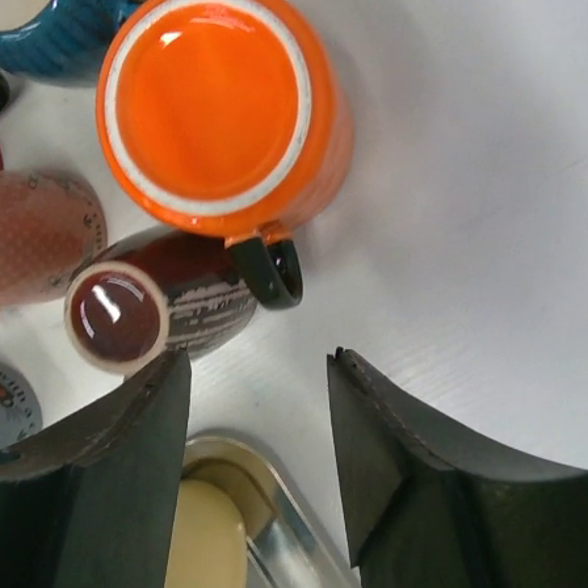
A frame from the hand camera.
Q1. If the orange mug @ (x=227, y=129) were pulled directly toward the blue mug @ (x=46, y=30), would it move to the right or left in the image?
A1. Left.

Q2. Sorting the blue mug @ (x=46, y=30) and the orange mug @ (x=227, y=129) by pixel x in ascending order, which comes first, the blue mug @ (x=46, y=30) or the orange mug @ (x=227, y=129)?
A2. The blue mug.

